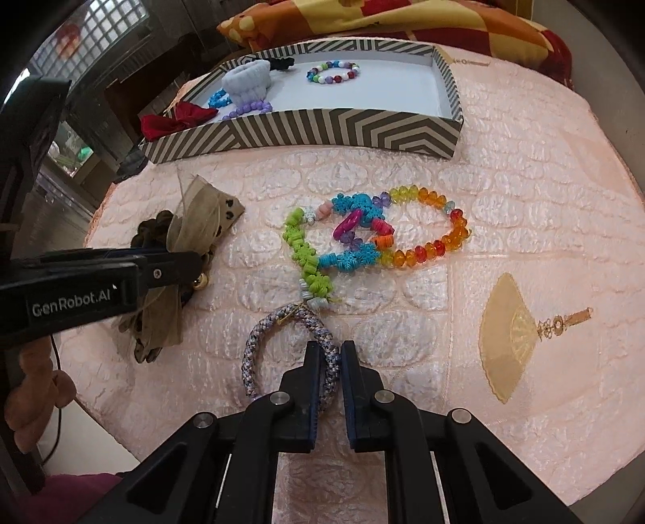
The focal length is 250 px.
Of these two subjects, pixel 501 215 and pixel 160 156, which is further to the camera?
pixel 160 156

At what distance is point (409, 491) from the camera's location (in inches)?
1.50

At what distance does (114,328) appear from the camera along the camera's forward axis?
15.3 centimetres

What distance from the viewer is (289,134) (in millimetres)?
169

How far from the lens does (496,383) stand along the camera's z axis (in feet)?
0.334

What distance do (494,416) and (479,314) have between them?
0.191ft

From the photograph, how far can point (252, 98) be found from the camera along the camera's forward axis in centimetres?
21.2

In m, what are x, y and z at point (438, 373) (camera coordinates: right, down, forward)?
(0.057, 0.044, 0.110)

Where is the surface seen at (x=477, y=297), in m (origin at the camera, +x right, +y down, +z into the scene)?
(0.084, 0.007, 0.119)

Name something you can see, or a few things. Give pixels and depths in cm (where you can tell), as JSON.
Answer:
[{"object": "braided lilac rope bracelet", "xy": [281, 346]}, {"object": "pink quilted cloth", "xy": [503, 193], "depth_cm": 13.8}]

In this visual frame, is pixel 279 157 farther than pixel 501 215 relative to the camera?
Yes

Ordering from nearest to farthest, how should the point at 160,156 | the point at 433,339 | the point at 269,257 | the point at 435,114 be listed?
the point at 433,339 < the point at 269,257 < the point at 435,114 < the point at 160,156

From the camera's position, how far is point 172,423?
0.121m

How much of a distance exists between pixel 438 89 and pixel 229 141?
0.741ft

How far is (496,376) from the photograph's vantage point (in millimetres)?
103

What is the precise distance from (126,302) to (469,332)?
0.155 metres

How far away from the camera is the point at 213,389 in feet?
0.413

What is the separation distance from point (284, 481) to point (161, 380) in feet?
0.335
